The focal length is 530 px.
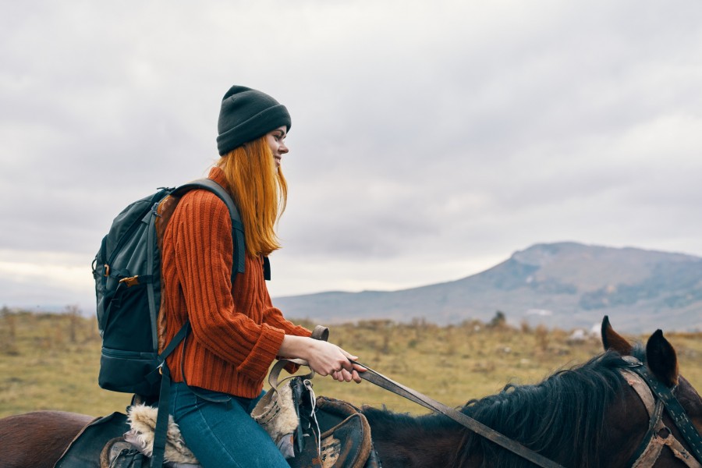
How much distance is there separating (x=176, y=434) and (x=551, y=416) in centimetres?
170

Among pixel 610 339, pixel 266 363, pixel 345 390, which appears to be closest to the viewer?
pixel 266 363

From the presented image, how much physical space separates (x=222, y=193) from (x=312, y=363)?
853 mm

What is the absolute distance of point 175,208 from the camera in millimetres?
2420

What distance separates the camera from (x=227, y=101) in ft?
8.63

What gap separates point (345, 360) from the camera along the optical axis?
239 centimetres

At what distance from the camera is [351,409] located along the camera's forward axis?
2.70m

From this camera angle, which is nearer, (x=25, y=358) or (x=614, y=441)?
(x=614, y=441)

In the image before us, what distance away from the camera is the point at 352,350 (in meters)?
16.1

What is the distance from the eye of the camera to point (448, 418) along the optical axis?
2.75 m

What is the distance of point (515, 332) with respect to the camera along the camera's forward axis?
20.6 metres

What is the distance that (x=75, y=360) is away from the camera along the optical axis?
13.5 m

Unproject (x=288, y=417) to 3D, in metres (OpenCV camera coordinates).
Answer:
(-0.30, 0.86, 2.51)

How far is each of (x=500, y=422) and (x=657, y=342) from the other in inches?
31.3

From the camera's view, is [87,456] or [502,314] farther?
[502,314]

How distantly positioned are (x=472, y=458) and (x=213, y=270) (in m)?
1.51

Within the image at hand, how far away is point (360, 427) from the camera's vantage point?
2498 millimetres

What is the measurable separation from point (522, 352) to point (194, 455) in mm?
15569

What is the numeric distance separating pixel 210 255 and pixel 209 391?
598mm

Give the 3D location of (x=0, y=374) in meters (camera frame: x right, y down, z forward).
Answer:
(-7.79, 3.13, 11.85)

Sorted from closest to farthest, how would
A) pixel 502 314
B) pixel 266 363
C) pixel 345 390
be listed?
1. pixel 266 363
2. pixel 345 390
3. pixel 502 314

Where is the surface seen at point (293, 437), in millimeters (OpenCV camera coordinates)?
(-270, 958, 2516)

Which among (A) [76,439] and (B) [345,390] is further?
(B) [345,390]
